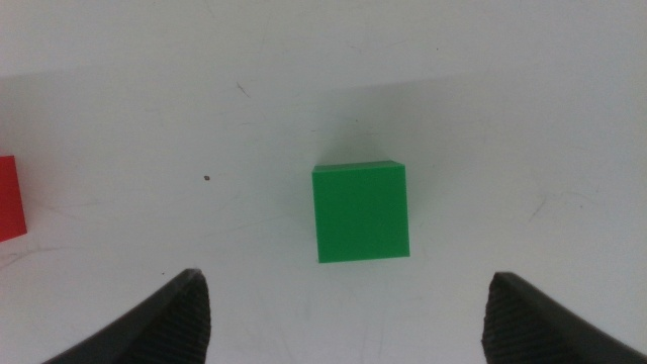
hmm, the red cube at (12, 215)... left of my hand or right? Answer in a sentence. Answer: The red cube at (12, 215) is positioned to the gripper's left.
Along the approach direction, how far is the green cube at (360, 188) past the fingertips (centimeters)? Round it. Answer in a sentence. Answer: Counting only the direction the gripper points, the green cube at (360, 188) is ahead of the jaw tips by 12 cm.
am I lined up on the green cube at (360, 188) to within 4 cm Answer: Yes.
How far forward, along the gripper's axis, is the red cube at (12, 215) from the tips of the jaws (centimeters)? Round it. Answer in a sentence. Answer: The fingertips would draw level with the red cube at (12, 215) after a forward move of 16 cm.
